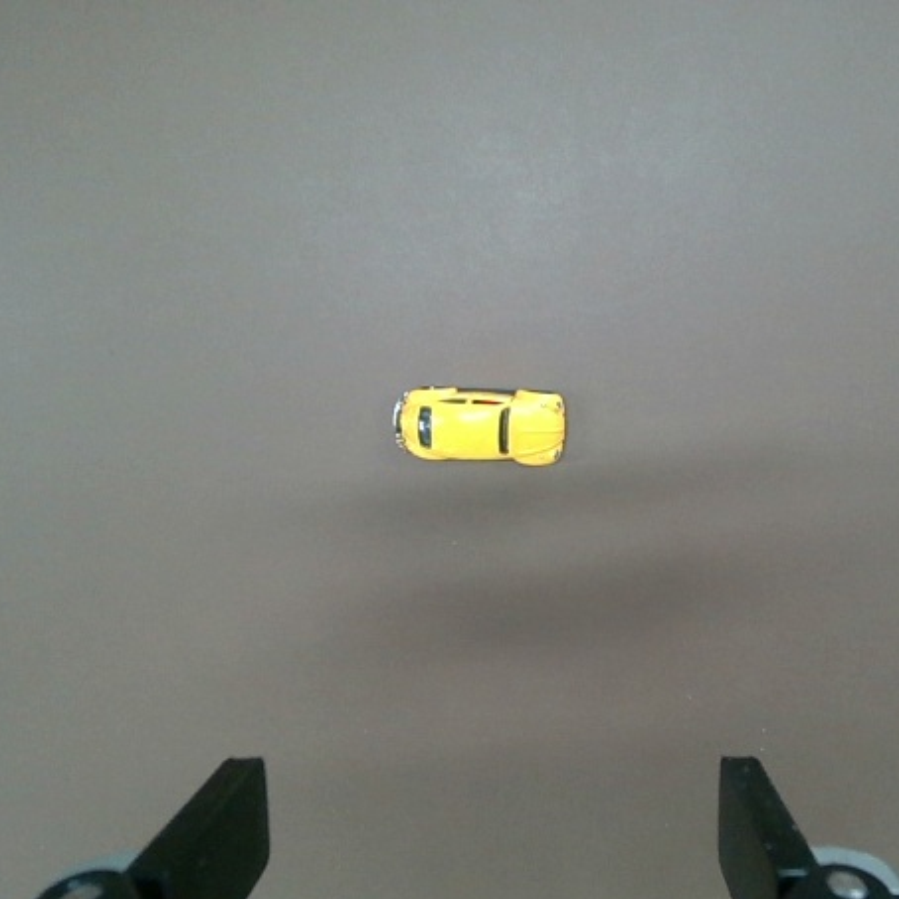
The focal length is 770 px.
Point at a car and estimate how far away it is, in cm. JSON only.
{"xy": [470, 424], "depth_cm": 47.2}
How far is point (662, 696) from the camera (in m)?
0.55
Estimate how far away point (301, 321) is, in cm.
49.2
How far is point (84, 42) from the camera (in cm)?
45.5
